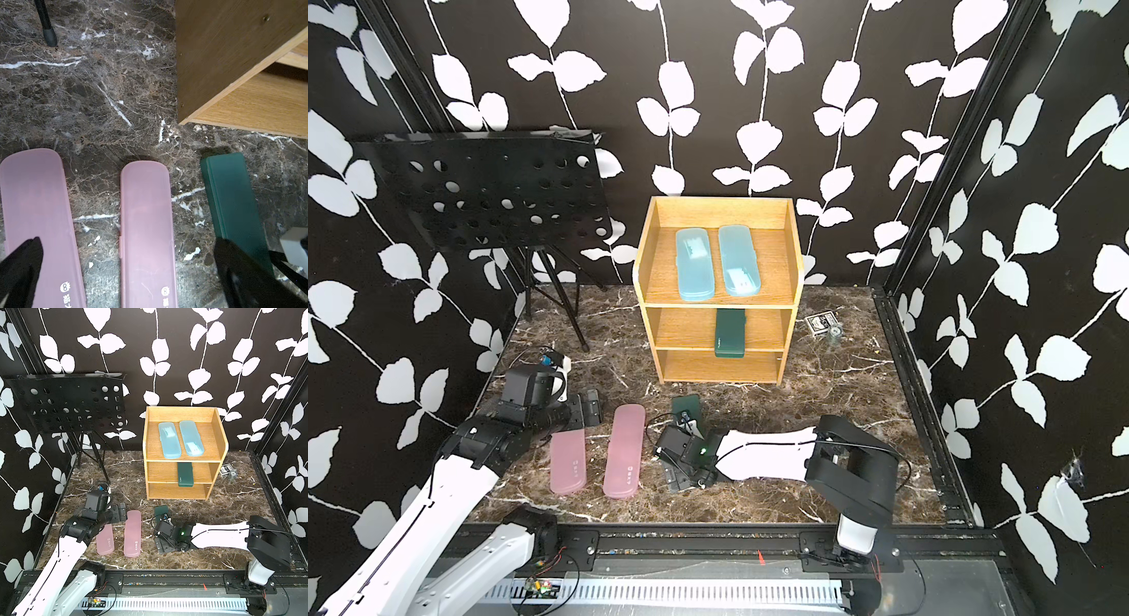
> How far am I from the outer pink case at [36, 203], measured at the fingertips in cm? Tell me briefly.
The outer pink case at [36, 203] sits 16.9 centimetres from the gripper's fingertips.
